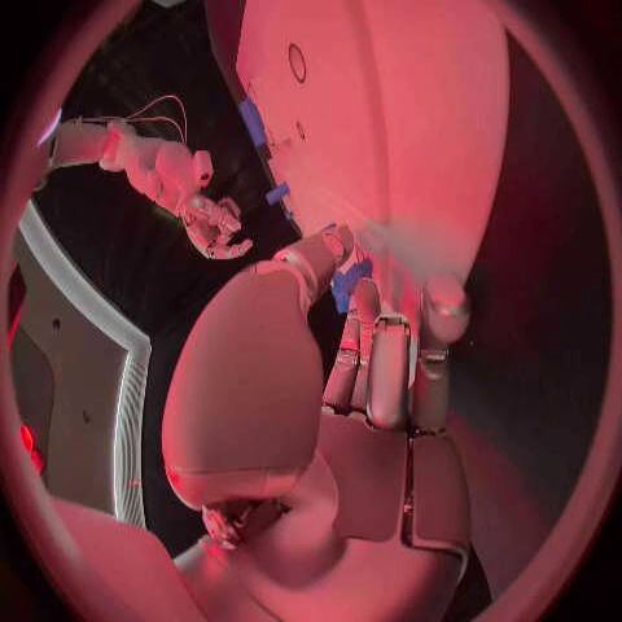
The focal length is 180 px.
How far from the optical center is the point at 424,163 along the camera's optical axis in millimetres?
50

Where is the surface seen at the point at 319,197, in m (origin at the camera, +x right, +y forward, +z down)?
(0.006, 0.160, -0.091)

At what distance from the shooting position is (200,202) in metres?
0.260

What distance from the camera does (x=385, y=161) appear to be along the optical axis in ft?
0.215

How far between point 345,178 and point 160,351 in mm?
1398

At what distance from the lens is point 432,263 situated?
0.073m

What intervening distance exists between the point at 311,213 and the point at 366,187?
0.140 metres

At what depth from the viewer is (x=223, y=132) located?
0.421 m

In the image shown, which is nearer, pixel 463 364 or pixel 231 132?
pixel 463 364

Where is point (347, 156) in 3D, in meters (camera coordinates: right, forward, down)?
(0.019, 0.081, -0.069)

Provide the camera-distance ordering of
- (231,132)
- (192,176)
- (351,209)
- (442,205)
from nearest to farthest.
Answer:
(442,205) → (351,209) → (192,176) → (231,132)

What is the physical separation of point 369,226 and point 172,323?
1.311 metres

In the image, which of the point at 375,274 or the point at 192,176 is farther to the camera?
the point at 192,176

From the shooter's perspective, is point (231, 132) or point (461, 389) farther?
point (231, 132)

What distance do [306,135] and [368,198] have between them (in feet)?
0.237

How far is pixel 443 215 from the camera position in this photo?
54 millimetres

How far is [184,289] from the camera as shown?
0.899 metres

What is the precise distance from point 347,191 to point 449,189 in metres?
0.069

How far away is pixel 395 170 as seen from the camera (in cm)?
6.5

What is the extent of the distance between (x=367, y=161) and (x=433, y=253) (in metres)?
0.047

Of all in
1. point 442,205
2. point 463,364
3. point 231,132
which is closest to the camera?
point 442,205

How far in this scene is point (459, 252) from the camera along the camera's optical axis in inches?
2.17

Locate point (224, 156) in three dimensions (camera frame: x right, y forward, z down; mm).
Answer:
(-316, 487, -446)
